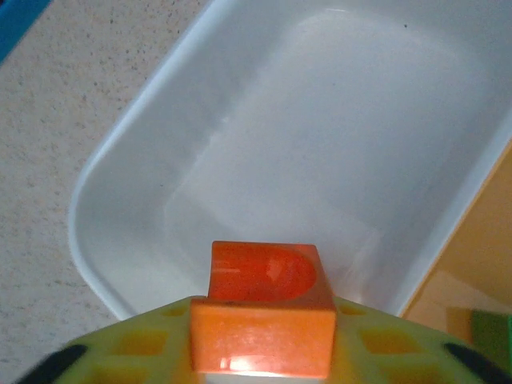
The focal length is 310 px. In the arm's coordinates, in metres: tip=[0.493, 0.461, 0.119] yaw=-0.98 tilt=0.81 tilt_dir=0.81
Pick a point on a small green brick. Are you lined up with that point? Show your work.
Small green brick: pixel (491, 328)
Going straight down, the gripper lands at: (261, 311)
Offset right in the picture ≈ 0.090 m
Offset up in the picture ≈ -0.011 m
Picture right, in the arm's axes = (cos(yaw), sin(yaw)) = (cos(-0.98), sin(-0.98)) = (0.557, -0.830)
Picture up, in the arm's axes = (-sin(yaw), cos(yaw)) = (0.830, 0.557)
Move = offset right × picture right + offset up × picture up = 0.090 × (0.557, -0.830) + (-0.011) × (0.830, 0.557) = (0.041, -0.081) m
Target = tip + move = (0.493, 0.461) + (0.041, -0.081) = (0.534, 0.380) m
Length of the move = √(0.041² + (-0.081)²) = 0.091 m
Lined up (within 0.02 m)? 0.091 ≥ 0.02, so no
